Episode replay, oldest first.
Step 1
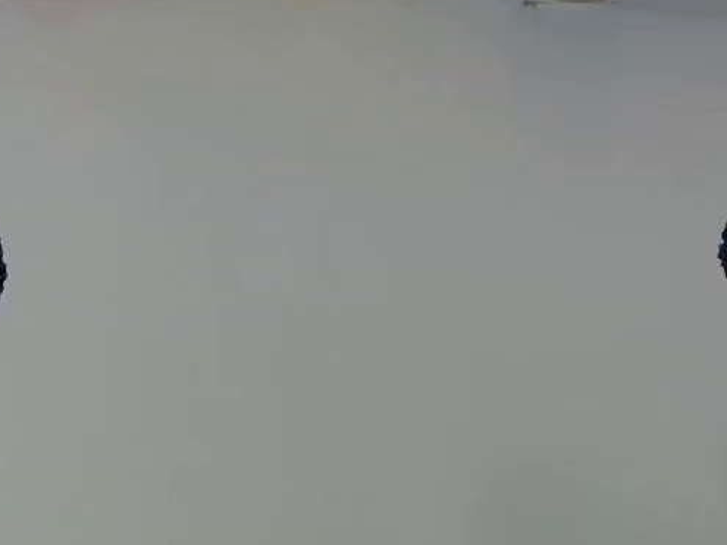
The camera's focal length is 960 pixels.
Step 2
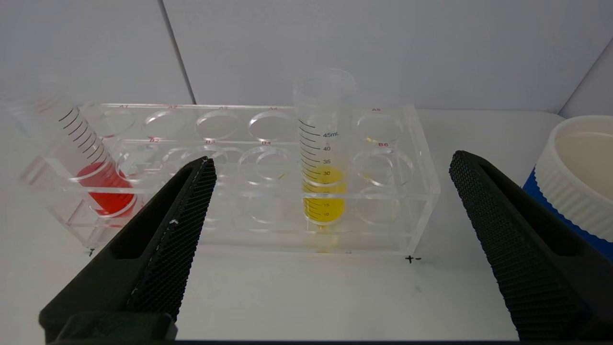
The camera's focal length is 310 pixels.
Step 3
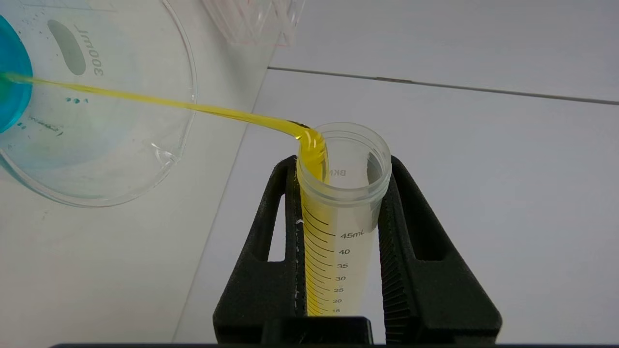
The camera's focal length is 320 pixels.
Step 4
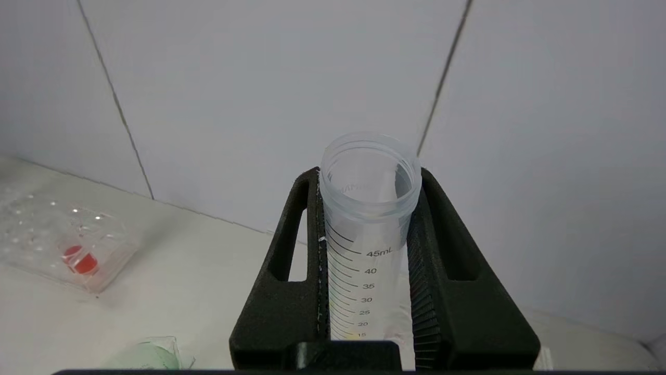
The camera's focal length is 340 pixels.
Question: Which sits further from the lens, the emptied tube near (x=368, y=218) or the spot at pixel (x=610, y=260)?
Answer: spot at pixel (x=610, y=260)

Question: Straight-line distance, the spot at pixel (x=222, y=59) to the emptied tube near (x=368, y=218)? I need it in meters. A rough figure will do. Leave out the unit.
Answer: 0.31

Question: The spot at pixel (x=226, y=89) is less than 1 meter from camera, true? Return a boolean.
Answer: true

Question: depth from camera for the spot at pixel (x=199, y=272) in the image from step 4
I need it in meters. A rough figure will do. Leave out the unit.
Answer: 0.50

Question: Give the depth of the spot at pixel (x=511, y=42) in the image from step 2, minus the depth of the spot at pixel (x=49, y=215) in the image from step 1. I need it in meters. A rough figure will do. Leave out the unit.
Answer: -0.08

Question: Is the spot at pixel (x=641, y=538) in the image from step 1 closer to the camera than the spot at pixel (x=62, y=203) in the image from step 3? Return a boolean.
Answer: false

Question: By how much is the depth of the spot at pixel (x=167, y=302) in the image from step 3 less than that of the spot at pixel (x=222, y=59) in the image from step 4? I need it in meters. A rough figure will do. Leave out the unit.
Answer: 0.05

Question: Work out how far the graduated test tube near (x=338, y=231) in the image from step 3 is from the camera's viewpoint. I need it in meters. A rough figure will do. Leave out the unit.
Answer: 0.15

